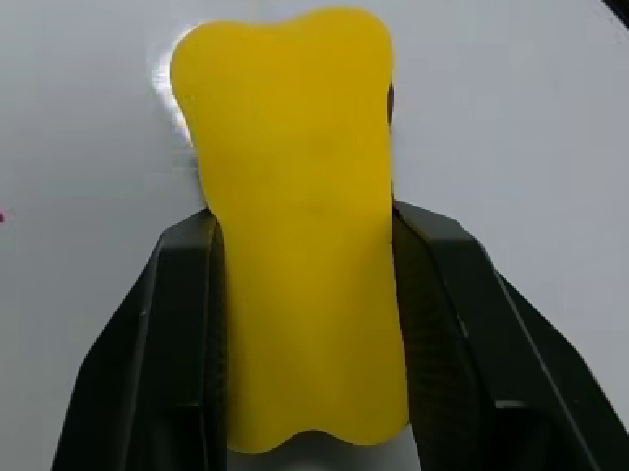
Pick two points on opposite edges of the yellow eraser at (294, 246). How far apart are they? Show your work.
Actual size ≈ 6.1 cm
Opposite edges: (279, 25), (307, 429)
Apparent size = sqrt((307 - 279)^2 + (429 - 25)^2) = 405 px
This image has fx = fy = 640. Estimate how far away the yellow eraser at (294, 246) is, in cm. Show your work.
Depth = focal length * actual size / apparent size = 640 * 6.1 / 405 = 9.6 cm
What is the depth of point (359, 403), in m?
0.090
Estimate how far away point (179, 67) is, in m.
0.104
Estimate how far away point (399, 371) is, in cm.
9.1
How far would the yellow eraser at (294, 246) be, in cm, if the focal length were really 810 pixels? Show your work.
Depth = focal length * actual size / apparent size = 810 * 6.1 / 405 = 12.2 cm
